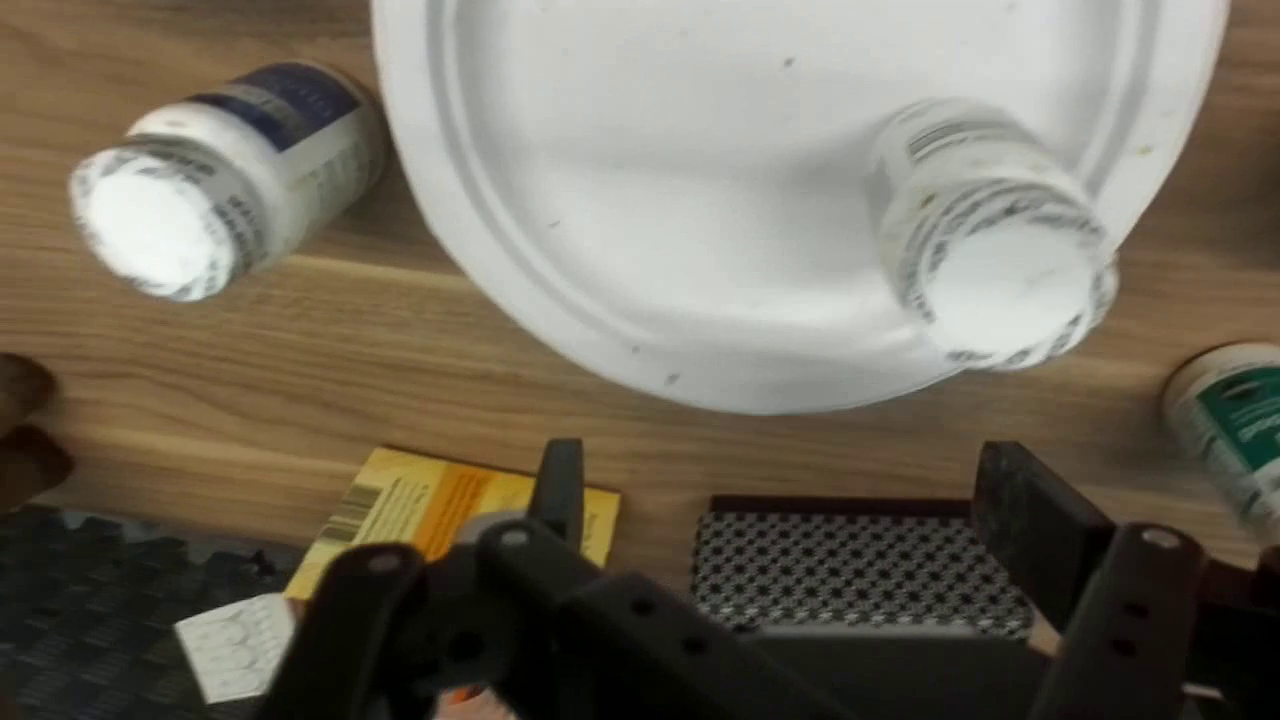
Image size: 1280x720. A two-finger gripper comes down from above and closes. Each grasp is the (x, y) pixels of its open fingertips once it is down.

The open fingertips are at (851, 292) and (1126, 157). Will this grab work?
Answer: Yes

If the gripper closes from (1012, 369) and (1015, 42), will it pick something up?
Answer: Yes

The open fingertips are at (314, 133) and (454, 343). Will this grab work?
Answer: No

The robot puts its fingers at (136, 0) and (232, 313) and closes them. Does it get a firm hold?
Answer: Yes

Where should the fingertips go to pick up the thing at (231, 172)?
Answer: [[135, 64], [313, 283]]

